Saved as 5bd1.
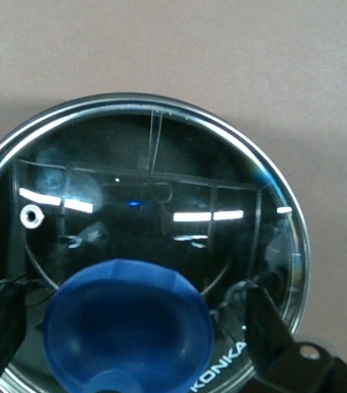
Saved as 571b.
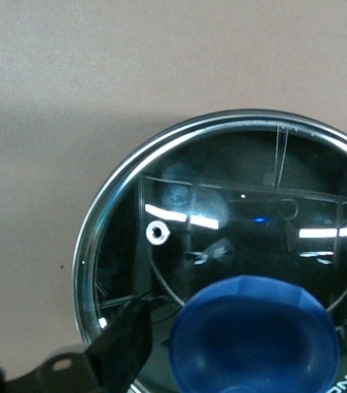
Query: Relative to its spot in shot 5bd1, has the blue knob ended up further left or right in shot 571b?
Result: Right
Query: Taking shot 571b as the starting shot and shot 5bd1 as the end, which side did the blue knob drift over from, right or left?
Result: Right
